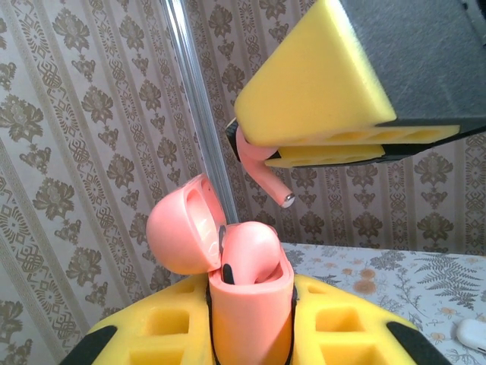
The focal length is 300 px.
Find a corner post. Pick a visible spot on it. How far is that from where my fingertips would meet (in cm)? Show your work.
Where the fingertips would meet: at (251, 291), depth ≈ 9.4 cm
Corner post: at (194, 114), depth ≈ 80.7 cm
Forward = object depth − fingertip depth = 80.7 − 9.4 = 71.3 cm
Right of the fingertips ≈ -14.3 cm
Down from the fingertips ≈ -22.1 cm
Distance = √(forward² + right² + down²) = √(71.3² + (-14.3)² + (-22.1)²) = 76.0 cm
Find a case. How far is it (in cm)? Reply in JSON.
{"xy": [250, 293], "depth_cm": 6.3}
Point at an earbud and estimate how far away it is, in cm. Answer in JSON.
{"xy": [262, 173], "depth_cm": 10.0}
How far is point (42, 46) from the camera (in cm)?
49.0
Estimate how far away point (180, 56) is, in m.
0.761
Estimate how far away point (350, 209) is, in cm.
72.6
